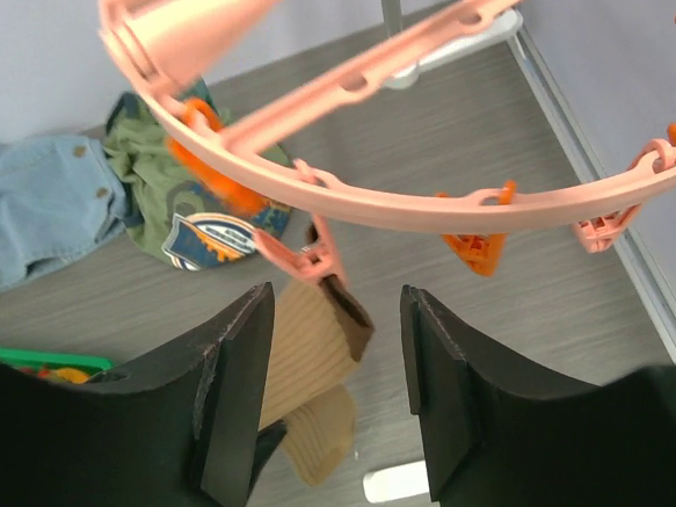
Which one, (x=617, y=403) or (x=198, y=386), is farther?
(x=198, y=386)

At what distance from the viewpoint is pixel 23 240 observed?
26.71 inches

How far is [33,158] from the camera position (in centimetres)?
71.0

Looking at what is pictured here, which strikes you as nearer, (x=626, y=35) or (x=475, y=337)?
(x=475, y=337)

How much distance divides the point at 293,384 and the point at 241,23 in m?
0.189

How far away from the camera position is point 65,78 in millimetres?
685

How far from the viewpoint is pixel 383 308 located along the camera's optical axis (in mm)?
560

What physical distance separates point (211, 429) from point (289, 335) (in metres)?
0.184

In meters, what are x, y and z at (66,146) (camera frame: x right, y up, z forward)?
(-0.426, 0.168, 0.711)

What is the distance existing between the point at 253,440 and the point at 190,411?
5.3 cm

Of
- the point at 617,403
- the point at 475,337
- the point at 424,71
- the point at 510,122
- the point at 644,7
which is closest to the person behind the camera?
the point at 617,403

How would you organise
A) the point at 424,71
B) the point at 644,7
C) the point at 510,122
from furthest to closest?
the point at 424,71 → the point at 510,122 → the point at 644,7

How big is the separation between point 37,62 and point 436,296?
2.141 ft

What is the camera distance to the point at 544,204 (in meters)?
0.153

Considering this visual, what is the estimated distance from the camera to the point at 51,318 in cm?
66.2

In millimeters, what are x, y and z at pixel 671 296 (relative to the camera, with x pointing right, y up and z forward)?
(364, -47, 485)

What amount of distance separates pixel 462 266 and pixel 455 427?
1.592 feet

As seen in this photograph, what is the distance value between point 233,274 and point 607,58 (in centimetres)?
52.7

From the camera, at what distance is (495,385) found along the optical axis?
0.069 metres

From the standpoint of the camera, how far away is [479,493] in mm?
74

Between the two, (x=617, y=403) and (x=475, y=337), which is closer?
(x=617, y=403)

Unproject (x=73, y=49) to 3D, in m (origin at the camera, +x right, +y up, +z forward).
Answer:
(-0.380, 0.294, 0.647)

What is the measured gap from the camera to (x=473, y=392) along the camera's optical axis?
75 mm
